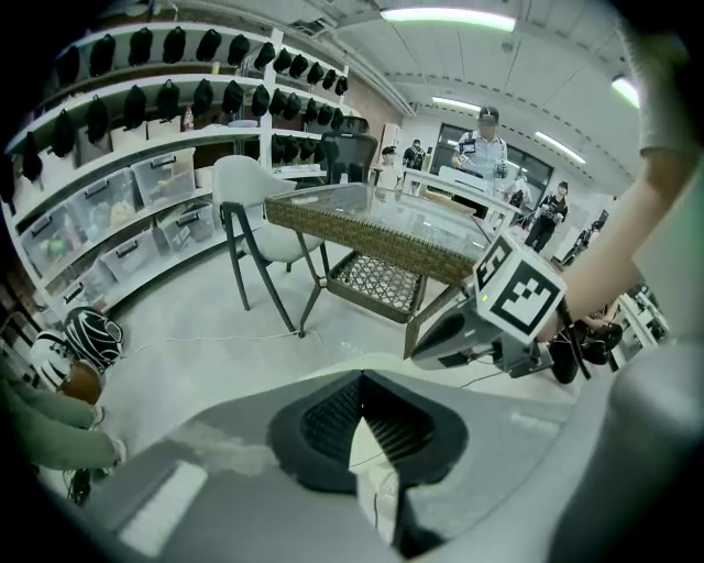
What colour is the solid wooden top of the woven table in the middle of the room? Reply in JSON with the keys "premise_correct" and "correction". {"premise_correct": false, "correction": "The woven table has a clear glass top, not a solid wooden one."}
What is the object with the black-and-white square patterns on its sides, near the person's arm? It is a cube with printed marker patterns, attached to a hand-held gripper.
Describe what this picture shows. A fisheye view of a bright room with shelves of black items and clear plastic bins on the left, a woven glass-topped table and a chair in the middle, a gripper with a patterned cube on the right, and several people in the background.
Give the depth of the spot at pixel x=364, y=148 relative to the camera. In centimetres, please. 117 cm
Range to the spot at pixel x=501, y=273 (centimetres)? 11 cm
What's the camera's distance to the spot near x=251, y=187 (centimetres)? 68 cm
